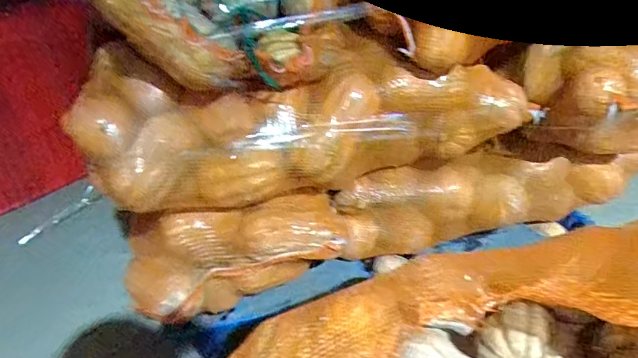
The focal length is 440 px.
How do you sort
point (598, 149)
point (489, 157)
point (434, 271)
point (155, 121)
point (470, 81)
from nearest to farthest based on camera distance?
1. point (434, 271)
2. point (155, 121)
3. point (470, 81)
4. point (598, 149)
5. point (489, 157)

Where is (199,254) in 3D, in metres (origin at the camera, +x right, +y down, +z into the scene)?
(-0.221, 0.140, 0.817)

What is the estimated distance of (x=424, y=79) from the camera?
0.76 metres

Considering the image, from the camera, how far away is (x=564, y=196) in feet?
3.30

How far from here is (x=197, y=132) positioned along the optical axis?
0.73m

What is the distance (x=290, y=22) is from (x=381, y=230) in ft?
1.64

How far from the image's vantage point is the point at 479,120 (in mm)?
807

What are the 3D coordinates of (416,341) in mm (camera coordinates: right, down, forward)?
(122, 205, 556)

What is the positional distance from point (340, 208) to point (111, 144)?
0.45m

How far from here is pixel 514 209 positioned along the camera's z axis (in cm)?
94.7

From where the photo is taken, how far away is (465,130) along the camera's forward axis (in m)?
0.81

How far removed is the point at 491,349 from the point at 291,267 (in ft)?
1.34

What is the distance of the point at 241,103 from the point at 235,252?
28.5 cm

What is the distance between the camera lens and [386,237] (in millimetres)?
974

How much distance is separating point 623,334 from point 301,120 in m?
0.52

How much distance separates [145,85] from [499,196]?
0.71 metres

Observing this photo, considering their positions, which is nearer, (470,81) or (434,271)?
(434,271)

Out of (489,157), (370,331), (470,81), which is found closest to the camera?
(370,331)

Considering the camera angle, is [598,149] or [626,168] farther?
[626,168]

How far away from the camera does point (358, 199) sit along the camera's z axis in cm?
91.5

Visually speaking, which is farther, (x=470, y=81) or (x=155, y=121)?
(x=470, y=81)

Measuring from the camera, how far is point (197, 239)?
2.662ft

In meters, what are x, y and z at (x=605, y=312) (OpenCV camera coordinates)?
(0.259, 0.121, 0.399)
